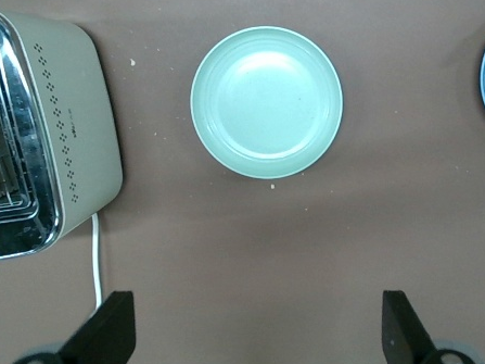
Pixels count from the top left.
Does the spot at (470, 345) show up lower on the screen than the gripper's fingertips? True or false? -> True
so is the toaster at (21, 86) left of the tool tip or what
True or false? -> True
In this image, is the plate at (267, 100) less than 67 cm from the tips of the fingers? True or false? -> True
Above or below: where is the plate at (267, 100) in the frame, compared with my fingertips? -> Above
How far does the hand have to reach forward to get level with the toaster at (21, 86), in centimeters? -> 23.4 cm
